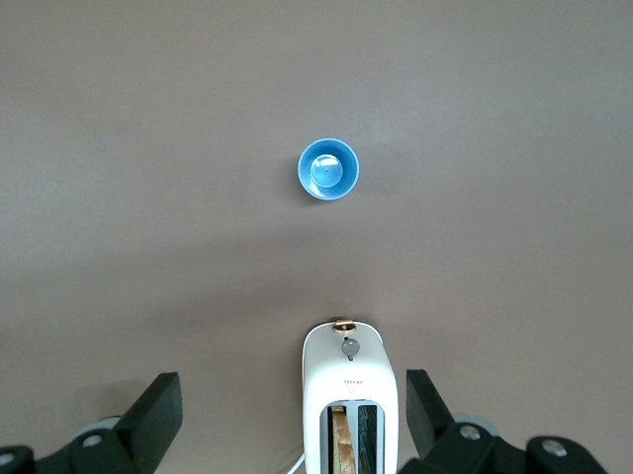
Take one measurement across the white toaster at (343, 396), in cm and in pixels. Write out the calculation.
Real span ≈ 12.8 cm
Endpoints: (303, 396), (397, 396)
Span in the image = 397 − 303 = 94 px
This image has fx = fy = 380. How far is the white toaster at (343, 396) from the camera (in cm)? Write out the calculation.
Distance from the camera = focal length × real span ÷ span in the image = 380 × 12.8 ÷ 94 = 51.7 cm
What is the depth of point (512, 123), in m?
0.605
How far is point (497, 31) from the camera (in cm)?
58.1
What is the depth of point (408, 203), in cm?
62.8
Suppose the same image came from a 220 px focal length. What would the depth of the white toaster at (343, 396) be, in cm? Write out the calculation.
Distance from the camera = focal length × real span ÷ span in the image = 220 × 12.8 ÷ 94 = 30.0 cm
